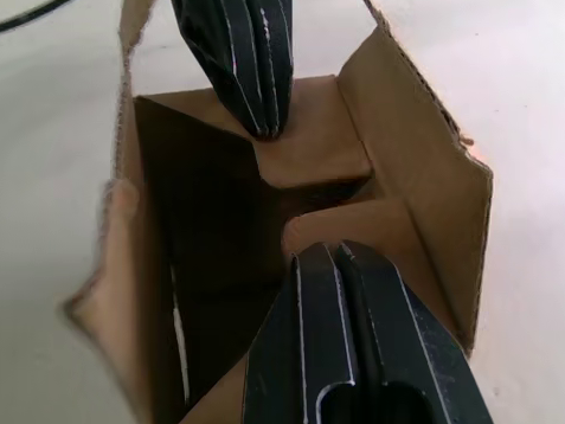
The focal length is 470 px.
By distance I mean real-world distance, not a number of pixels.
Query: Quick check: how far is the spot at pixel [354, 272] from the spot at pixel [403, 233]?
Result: around 3 cm
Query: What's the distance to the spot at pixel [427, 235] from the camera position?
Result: around 10 cm
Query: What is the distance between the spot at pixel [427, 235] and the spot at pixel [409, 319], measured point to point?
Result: around 4 cm
